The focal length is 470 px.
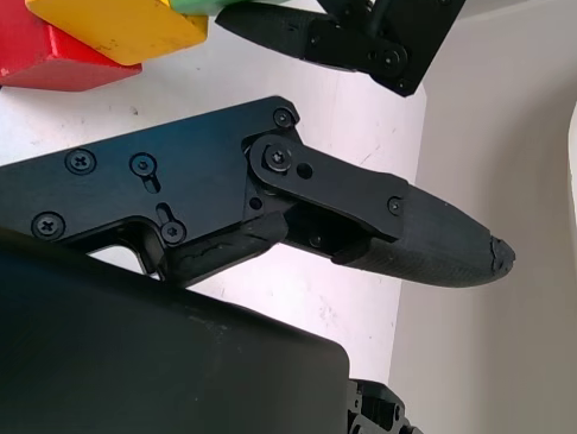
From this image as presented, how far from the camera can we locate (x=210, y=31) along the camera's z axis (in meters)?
0.352

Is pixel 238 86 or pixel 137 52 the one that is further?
pixel 238 86

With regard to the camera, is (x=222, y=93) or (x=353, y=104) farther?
(x=353, y=104)

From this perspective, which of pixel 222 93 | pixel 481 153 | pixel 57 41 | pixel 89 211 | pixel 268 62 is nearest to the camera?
pixel 89 211

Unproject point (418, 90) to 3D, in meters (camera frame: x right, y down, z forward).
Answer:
(0.270, -0.260, 0.962)

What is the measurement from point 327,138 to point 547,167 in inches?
33.17

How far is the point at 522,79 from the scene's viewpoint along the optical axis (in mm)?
1368

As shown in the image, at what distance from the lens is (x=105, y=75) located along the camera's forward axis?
218 millimetres

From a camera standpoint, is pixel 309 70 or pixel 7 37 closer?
pixel 7 37

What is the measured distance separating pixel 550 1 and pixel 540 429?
1463 millimetres

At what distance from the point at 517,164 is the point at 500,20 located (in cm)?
73.0

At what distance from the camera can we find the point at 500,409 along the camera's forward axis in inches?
31.20

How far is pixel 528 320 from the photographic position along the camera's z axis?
34.78 inches

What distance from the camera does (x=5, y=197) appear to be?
70 millimetres

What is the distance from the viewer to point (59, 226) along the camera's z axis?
7.3 centimetres

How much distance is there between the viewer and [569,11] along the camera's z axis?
1.497 m

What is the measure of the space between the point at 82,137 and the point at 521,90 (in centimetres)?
138.5

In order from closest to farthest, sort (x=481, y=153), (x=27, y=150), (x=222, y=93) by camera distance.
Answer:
(x=27, y=150) → (x=222, y=93) → (x=481, y=153)

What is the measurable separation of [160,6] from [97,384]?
14.7 centimetres

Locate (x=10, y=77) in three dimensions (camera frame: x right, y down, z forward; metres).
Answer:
(-0.117, -0.058, 0.202)

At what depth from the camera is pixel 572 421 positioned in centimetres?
73.8

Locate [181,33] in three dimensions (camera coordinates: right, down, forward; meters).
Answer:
(-0.041, -0.071, 0.184)

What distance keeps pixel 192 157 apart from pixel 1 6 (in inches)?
6.27
